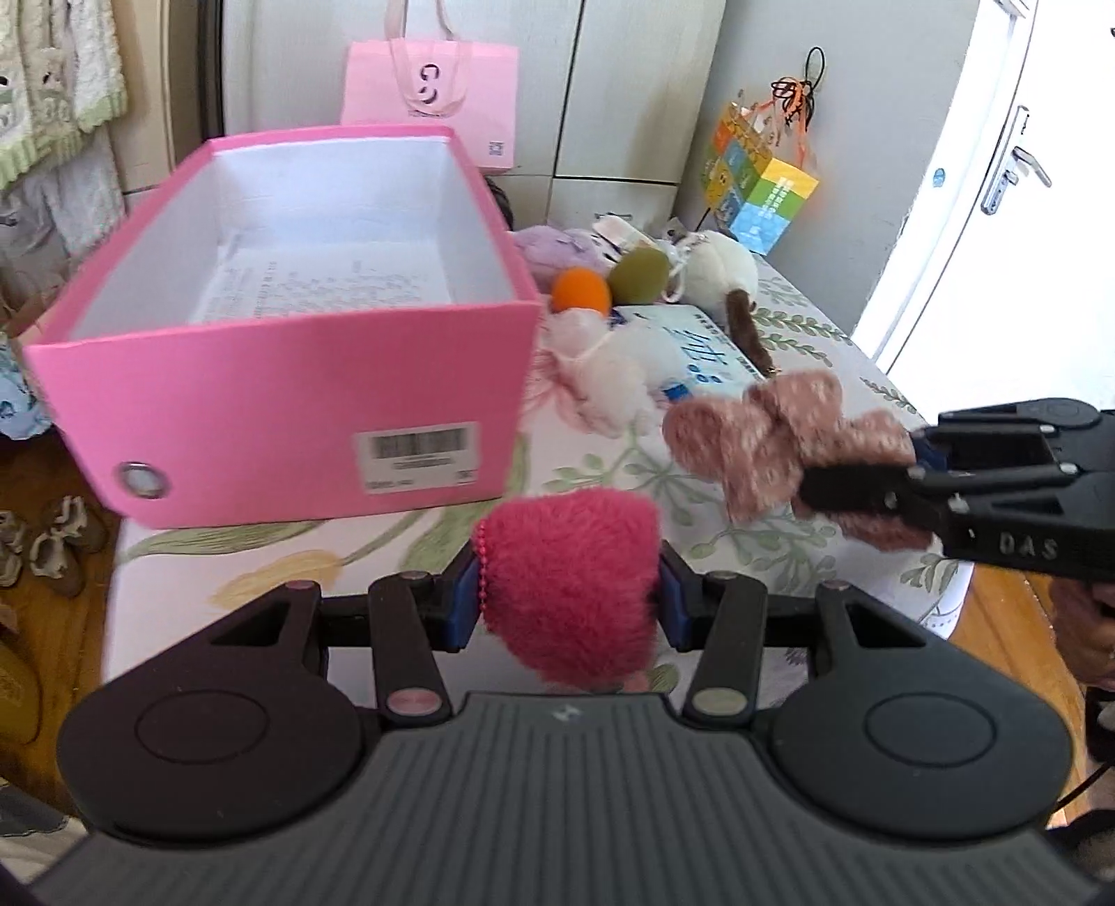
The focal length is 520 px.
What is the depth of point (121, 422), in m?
0.148
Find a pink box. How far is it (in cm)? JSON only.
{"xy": [304, 332], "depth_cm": 15.2}
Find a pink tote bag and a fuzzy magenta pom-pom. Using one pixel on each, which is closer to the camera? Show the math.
Pink tote bag: at (458, 83), depth ≈ 76.5 cm
Fuzzy magenta pom-pom: at (571, 564), depth ≈ 12.6 cm
Compare the depths: 12.6 < 76.5
Closer to the camera: fuzzy magenta pom-pom
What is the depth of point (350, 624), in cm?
9.1
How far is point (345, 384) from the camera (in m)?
0.174
